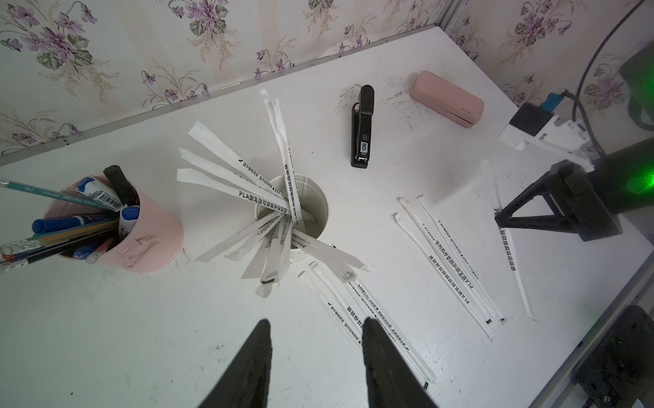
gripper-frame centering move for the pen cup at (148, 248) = left by 0.214 meters / down by 0.088 meters
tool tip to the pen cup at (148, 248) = 0.284 meters
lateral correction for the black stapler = right by 0.075 meters
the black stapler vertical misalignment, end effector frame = up by 0.025 meters
